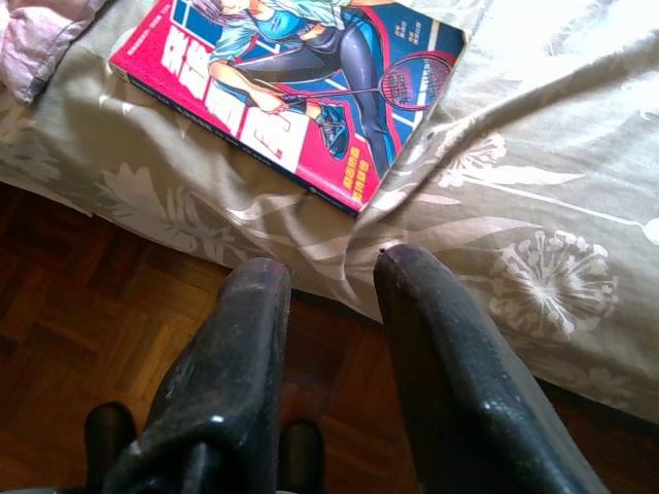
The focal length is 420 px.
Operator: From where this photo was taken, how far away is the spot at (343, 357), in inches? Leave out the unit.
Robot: 28.0
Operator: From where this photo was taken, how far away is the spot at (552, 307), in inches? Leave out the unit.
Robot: 11.8
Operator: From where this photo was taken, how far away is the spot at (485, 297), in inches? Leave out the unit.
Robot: 12.5
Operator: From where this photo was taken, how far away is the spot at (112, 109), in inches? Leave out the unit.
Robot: 12.8
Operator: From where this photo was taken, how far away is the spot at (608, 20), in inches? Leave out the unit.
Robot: 12.1
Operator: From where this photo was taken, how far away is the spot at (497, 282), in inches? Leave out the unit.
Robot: 12.0
